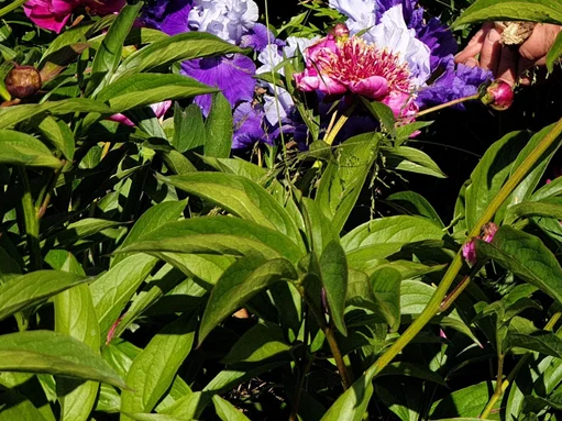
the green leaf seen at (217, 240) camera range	966 mm
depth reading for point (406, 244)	1068 mm
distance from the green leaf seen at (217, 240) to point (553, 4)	255 mm
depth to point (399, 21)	1309 mm
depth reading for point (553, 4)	1002 mm
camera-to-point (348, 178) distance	1094 mm
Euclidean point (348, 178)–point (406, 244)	65 mm
